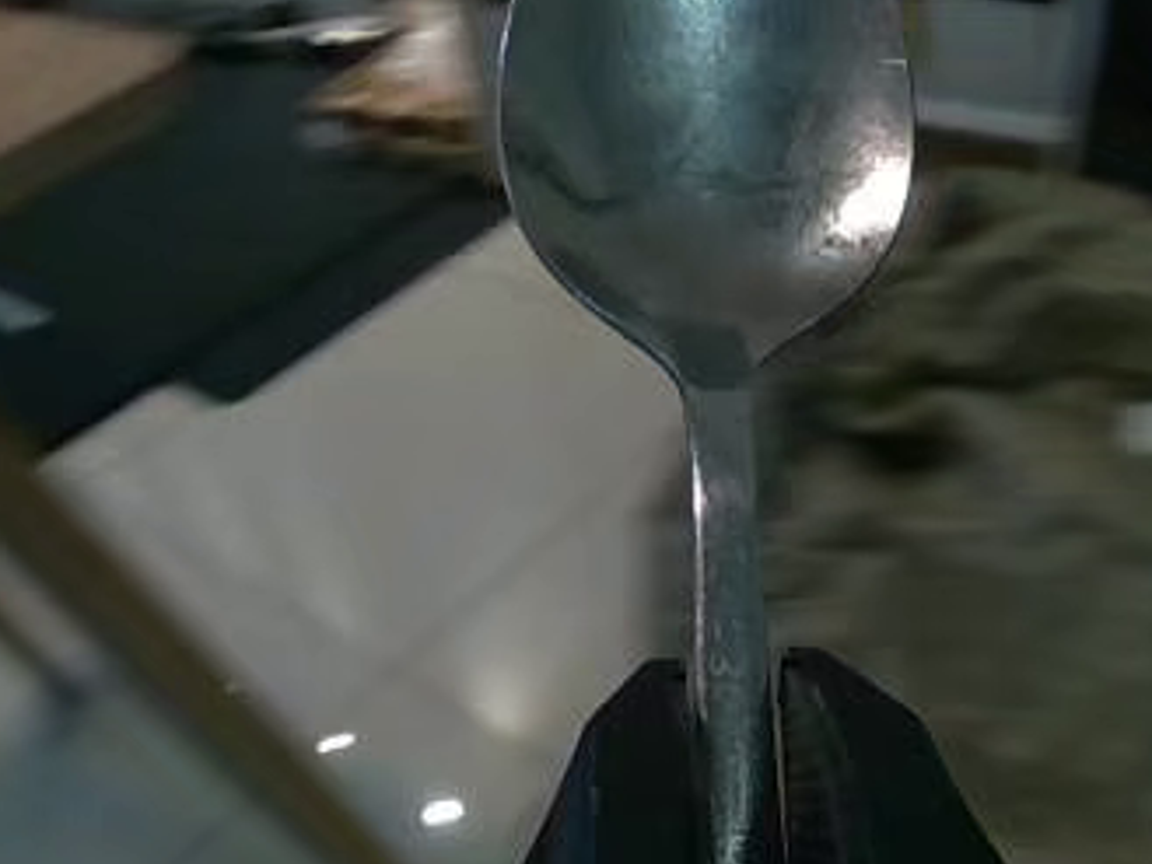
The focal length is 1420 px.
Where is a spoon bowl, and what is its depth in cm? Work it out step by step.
Location: (709, 47)
Edges: (498, 68), (908, 68)
Span in the image = 908 - 498 = 410 px
Actual span: about 4.0 cm
Depth = focal length * actual span / span in the image = 1420 * 4.0 / 410 = 13.9 cm
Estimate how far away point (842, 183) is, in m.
0.13
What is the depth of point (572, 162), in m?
0.14
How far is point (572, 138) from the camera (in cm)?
13.6
